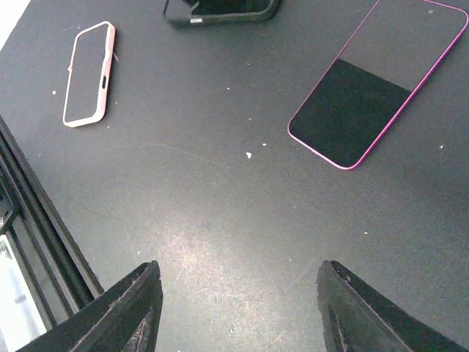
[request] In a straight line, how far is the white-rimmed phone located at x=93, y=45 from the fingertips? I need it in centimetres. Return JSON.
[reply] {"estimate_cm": 43.5}
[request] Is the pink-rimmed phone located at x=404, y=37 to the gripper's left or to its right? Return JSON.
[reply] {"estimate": "right"}
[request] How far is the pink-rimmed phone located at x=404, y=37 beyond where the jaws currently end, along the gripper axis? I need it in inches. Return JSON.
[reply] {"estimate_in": 7.3}
